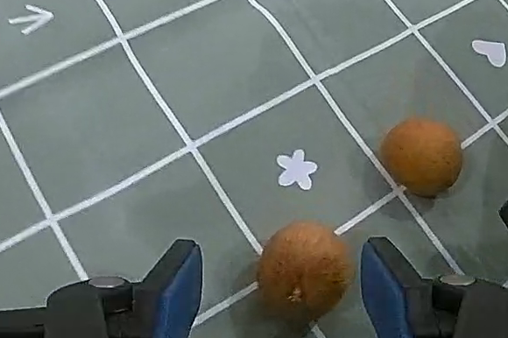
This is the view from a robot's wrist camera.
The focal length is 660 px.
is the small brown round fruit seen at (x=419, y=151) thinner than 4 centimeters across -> Yes.
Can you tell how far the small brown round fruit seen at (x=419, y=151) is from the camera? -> 200 millimeters.
